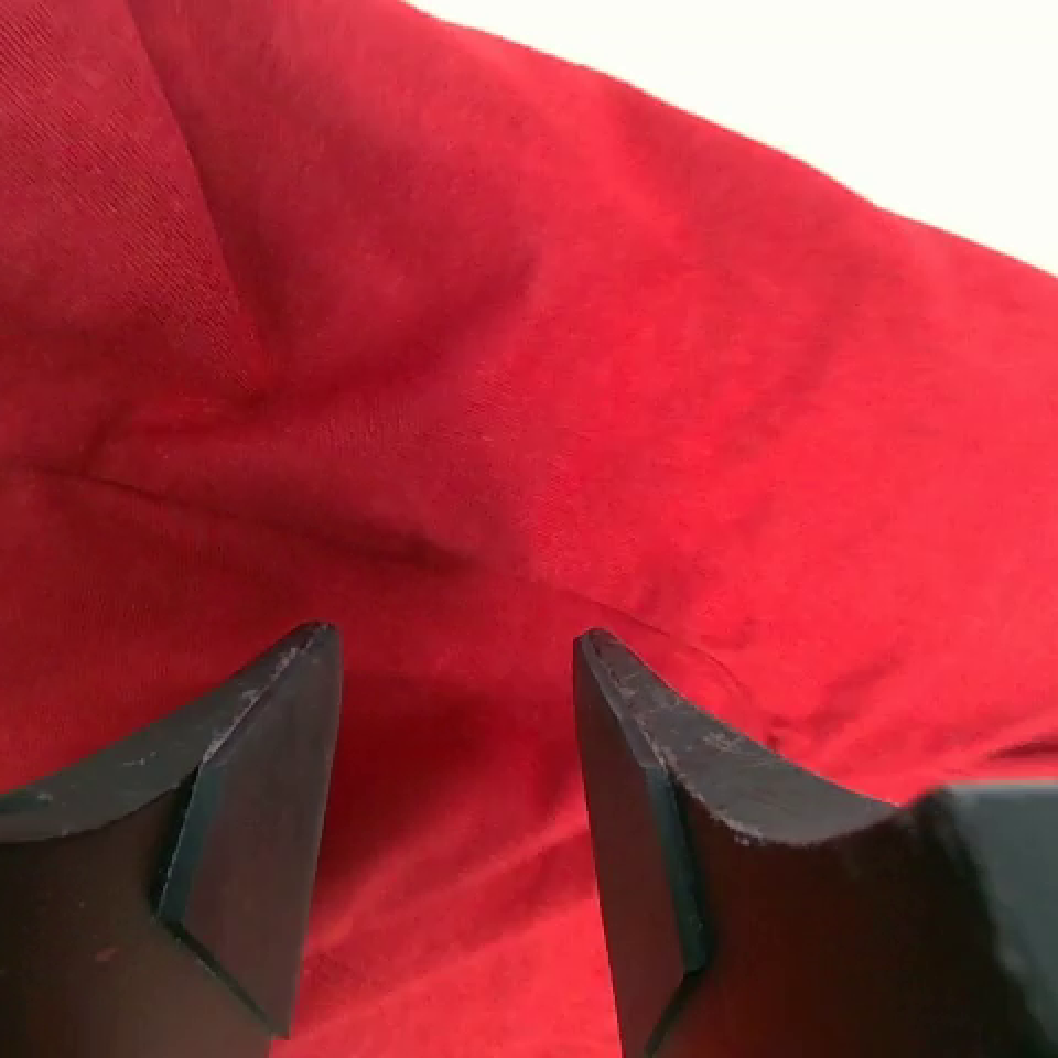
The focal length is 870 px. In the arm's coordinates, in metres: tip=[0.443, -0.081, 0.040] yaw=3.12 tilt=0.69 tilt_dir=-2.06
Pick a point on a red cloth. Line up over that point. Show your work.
Red cloth: at (212, 325)
Where the gripper would land: (427, 601)
Offset right in the picture ≈ -0.035 m
Offset up in the picture ≈ 0.052 m
Picture right, in the arm's axes = (cos(yaw), sin(yaw)) = (cos(3.12), sin(3.12)) = (-1.000, 0.022)
Picture up, in the arm's axes = (-sin(yaw), cos(yaw)) = (-0.022, -1.000)
Move = offset right × picture right + offset up × picture up = -0.035 × (-1.000, 0.022) + 0.052 × (-0.022, -1.000) = (0.034, -0.053) m
Target = tip + move = (0.443, -0.081) + (0.034, -0.053) = (0.477, -0.134) m
Distance to move = √(0.034² + (-0.053)²) = 0.063 m
Lined up already (within 0.02 m)? 0.063 ≥ 0.02, so no
